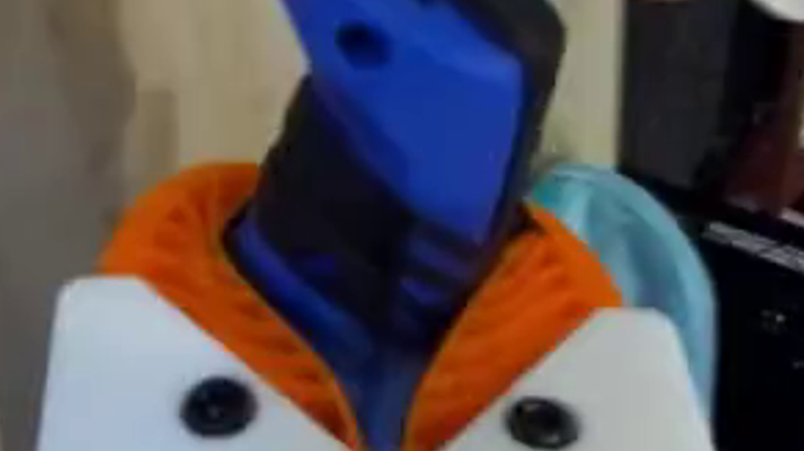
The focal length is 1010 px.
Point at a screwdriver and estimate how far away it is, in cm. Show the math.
Location: (399, 164)
Endpoints: (262, 184), (503, 246)
Apparent size = √((503 - 262)² + (246 - 184)²) = 249 px
Real size ≈ 4.1 cm
Depth = focal length × real size / apparent size = 1010 × 4.1 / 249 = 16.6 cm
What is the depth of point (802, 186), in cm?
140.2
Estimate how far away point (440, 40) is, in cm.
15.2
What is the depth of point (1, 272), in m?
0.253
